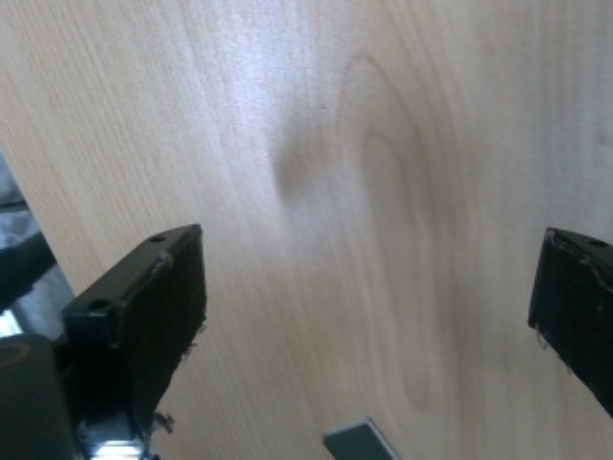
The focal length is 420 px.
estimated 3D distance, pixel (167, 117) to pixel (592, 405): 177 millimeters
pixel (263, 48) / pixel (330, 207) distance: 51 millimeters
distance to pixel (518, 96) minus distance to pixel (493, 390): -38 millimeters
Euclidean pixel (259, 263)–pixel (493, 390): 97 millimeters
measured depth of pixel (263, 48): 119 millimeters
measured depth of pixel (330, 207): 134 millimeters
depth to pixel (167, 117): 132 millimeters
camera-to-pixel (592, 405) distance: 144 millimeters
